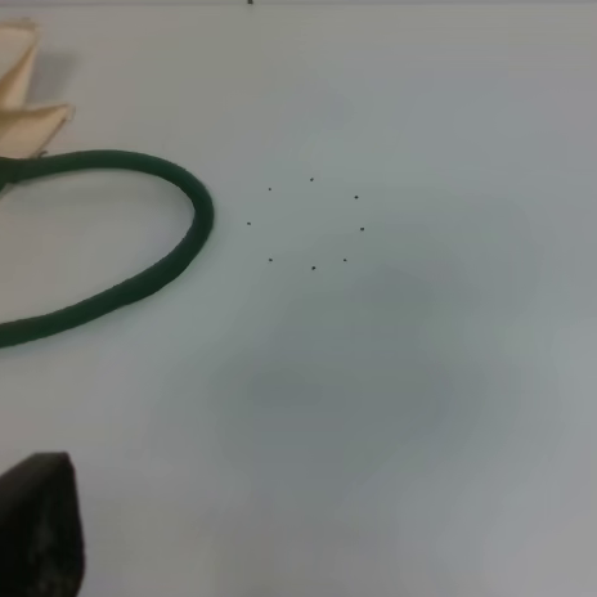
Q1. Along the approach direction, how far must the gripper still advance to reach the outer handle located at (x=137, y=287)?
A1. That'd be 0.35 m.

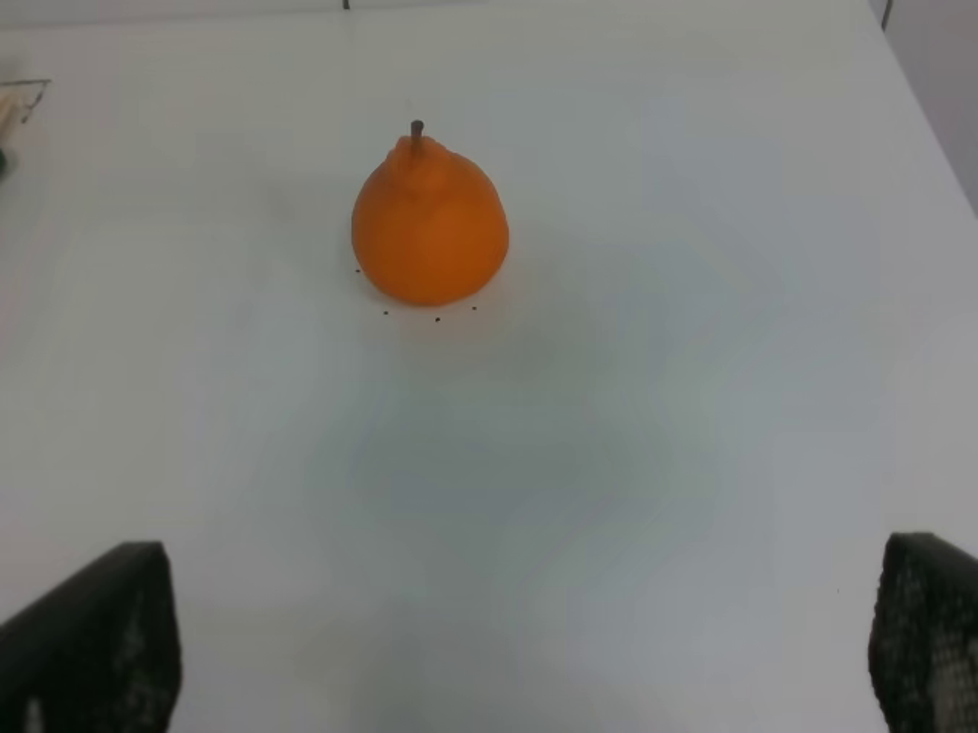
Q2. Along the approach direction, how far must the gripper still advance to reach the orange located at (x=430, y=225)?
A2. That'd be 0.35 m.

